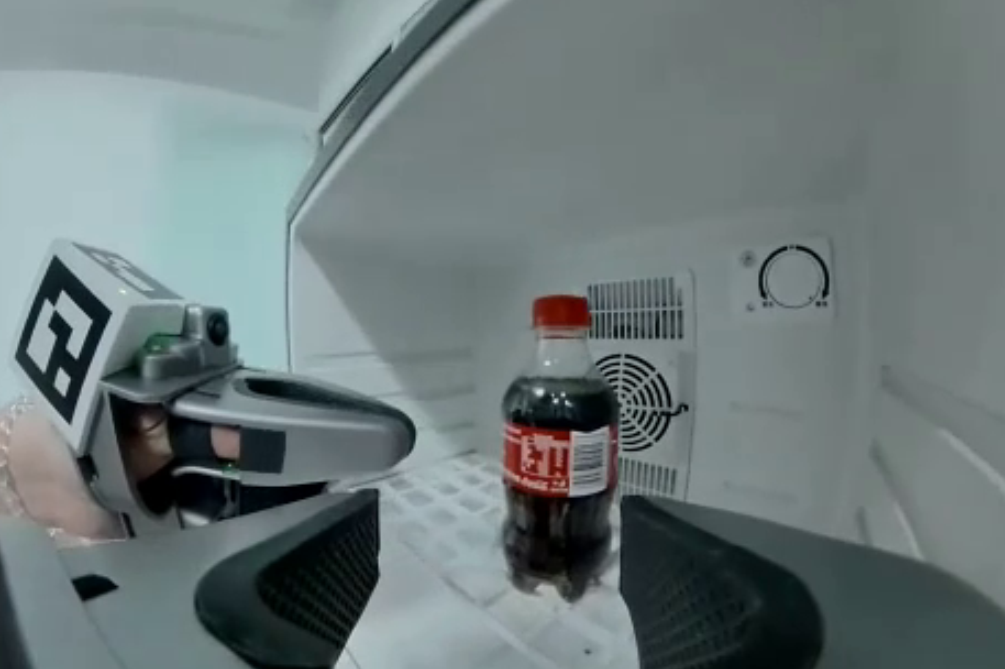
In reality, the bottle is 54 mm wide.
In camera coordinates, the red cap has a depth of 159 mm.
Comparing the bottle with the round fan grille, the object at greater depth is the round fan grille.
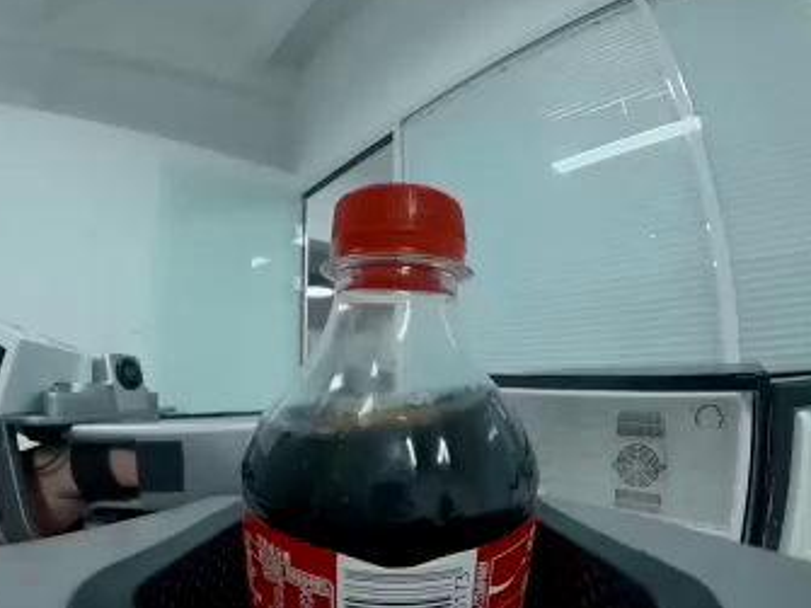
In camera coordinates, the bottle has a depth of 67 mm.
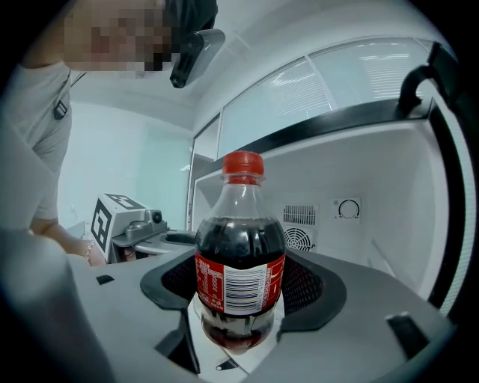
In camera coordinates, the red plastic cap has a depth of 83 mm.
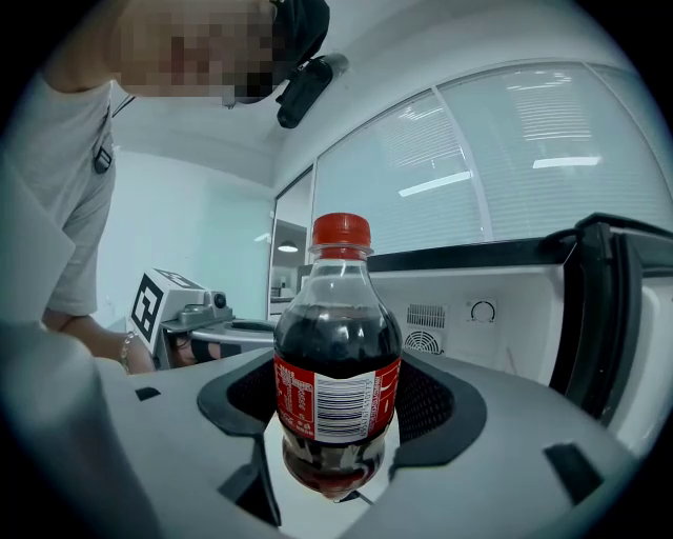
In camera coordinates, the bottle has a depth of 66 mm.
